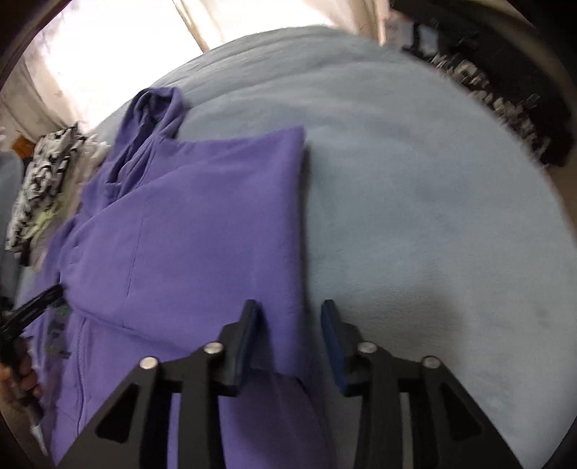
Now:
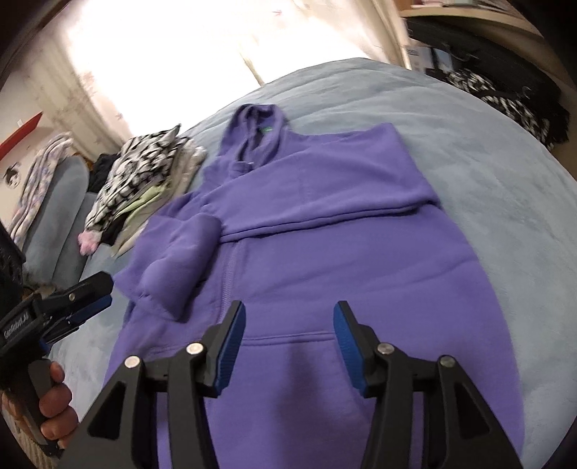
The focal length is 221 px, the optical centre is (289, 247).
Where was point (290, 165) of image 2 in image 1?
[139, 206]
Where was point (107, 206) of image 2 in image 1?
[15, 231]
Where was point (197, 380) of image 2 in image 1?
on the gripper
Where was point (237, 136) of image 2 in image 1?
[131, 132]
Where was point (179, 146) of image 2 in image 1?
[73, 152]
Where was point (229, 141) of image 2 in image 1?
[123, 139]
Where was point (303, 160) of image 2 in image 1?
[153, 199]
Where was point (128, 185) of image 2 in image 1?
[24, 211]
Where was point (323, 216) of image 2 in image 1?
[138, 330]
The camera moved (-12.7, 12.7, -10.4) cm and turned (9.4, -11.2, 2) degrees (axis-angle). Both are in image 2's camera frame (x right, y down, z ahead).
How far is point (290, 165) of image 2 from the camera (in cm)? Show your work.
In image 1: (139, 206)
Lens distortion: too large to triangulate
Depth by eye ≈ 33.8 cm
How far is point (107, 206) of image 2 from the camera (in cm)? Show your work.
In image 1: (15, 231)
Lens distortion: too large to triangulate
Depth by eye ≈ 40.4 cm
